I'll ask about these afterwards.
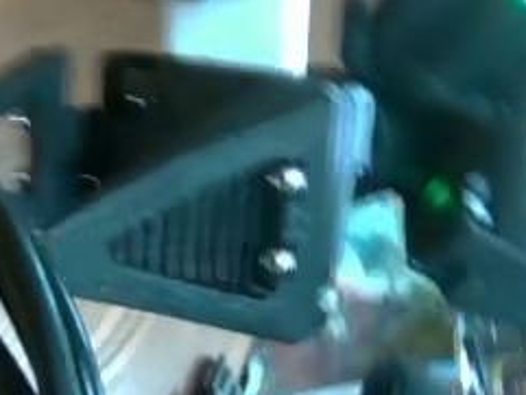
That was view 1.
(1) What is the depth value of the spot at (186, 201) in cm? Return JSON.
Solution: {"value_cm": 16.2}
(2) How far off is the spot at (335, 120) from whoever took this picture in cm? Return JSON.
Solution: {"value_cm": 17.2}
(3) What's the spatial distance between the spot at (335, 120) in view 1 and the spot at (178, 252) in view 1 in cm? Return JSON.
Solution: {"value_cm": 4.7}
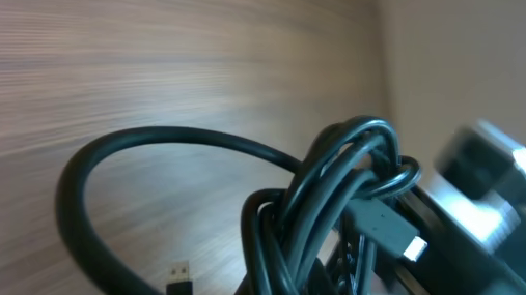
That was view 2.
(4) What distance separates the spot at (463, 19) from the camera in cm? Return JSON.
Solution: {"value_cm": 74.7}
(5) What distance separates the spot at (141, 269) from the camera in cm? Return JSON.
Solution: {"value_cm": 28.5}
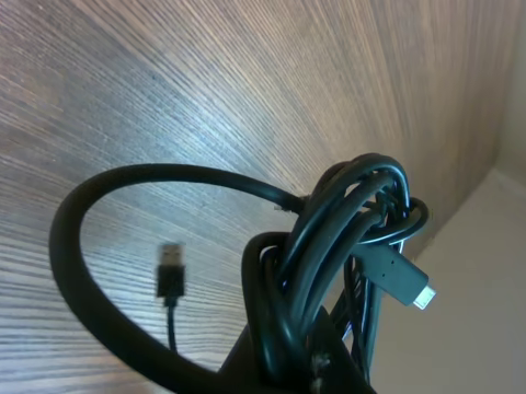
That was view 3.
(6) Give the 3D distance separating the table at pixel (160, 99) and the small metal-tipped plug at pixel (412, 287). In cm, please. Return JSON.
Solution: {"value_cm": 17.2}
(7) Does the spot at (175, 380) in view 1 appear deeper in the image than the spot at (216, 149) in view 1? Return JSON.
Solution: {"value": true}
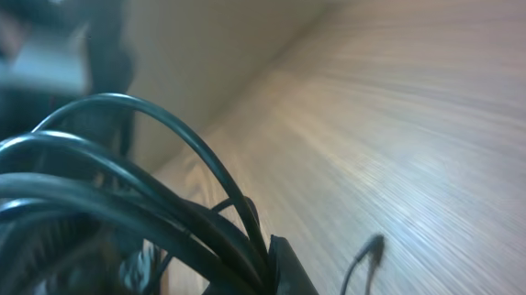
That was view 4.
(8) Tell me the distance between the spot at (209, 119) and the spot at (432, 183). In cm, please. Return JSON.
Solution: {"value_cm": 72.5}
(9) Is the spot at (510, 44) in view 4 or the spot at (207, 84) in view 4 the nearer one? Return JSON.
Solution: {"value": "spot at (510, 44) in view 4"}
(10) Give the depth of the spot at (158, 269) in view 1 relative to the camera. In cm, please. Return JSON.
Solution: {"value_cm": 16.1}
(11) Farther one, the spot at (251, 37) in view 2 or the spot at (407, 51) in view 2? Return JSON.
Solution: {"value": "spot at (407, 51) in view 2"}
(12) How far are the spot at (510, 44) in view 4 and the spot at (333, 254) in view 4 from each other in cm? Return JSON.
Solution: {"value_cm": 32.4}
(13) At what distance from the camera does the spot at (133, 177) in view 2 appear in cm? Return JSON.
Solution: {"value_cm": 28.3}
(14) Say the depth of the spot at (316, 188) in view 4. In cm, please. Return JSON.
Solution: {"value_cm": 41.1}
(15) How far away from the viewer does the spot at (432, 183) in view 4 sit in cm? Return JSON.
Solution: {"value_cm": 30.0}
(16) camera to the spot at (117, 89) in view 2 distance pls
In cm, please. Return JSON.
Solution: {"value_cm": 27.6}
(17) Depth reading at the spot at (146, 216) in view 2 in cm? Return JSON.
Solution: {"value_cm": 29.1}
